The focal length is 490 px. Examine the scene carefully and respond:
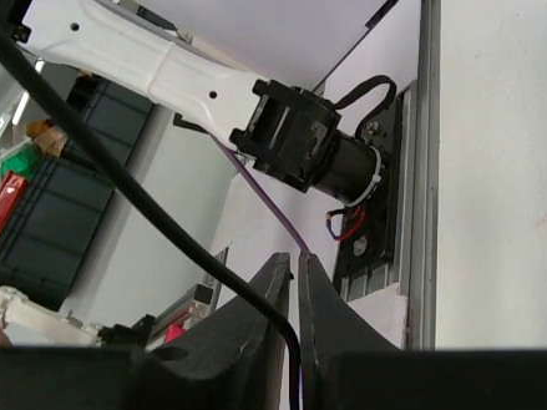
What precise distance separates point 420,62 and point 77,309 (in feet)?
6.569

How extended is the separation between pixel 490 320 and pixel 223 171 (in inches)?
98.48

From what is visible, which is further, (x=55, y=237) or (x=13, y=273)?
(x=55, y=237)

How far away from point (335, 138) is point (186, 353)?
398mm

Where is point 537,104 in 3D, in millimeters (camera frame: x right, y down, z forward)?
(188, -72, 330)

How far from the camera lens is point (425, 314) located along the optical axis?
0.352 meters

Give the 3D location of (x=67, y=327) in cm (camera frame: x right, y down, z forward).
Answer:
(-43.8, 26.2, 108.0)

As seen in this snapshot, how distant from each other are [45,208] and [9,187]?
16.5 centimetres

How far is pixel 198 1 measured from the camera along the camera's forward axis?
731 mm

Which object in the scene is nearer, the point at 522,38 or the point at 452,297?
the point at 452,297

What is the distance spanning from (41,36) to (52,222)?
1.969 metres

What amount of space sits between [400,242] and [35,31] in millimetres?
344

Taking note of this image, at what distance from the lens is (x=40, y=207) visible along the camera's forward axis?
2206 millimetres

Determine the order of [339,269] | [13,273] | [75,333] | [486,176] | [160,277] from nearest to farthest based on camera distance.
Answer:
[486,176] → [339,269] → [75,333] → [13,273] → [160,277]

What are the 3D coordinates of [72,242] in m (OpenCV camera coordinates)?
(-0.869, 0.163, 2.200)

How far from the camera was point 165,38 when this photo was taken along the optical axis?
42.4 cm

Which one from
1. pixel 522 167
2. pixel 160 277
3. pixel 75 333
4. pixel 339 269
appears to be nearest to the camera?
pixel 522 167

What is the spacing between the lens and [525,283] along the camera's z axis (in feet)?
0.913

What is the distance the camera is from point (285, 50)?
776mm

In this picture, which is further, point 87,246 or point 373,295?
point 87,246

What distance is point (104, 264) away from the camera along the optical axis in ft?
7.484

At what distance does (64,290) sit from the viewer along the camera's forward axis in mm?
2100

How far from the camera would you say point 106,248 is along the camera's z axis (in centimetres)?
231.7
